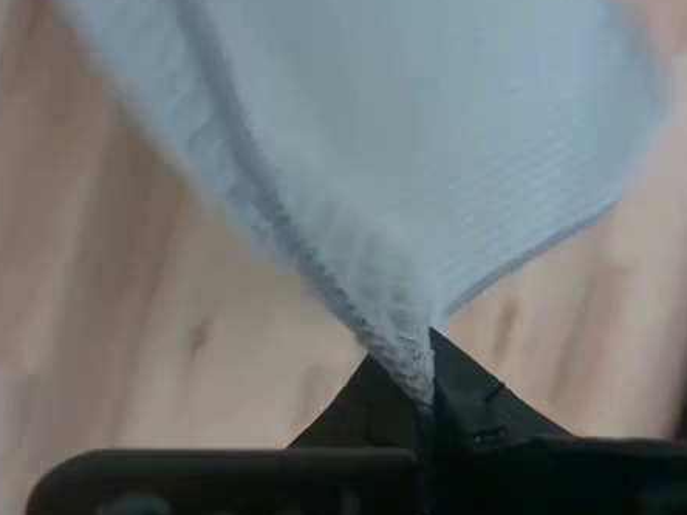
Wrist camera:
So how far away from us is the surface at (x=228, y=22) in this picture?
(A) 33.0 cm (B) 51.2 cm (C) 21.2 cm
C
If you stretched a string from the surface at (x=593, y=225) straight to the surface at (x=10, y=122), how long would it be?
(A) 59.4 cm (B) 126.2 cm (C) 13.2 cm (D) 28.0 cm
D
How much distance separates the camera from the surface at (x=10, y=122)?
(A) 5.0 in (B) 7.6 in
B
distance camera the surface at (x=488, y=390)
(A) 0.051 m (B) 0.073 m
B
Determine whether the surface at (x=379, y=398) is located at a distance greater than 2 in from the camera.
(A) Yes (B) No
A
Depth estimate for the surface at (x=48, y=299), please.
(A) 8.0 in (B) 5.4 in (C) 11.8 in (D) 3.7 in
A
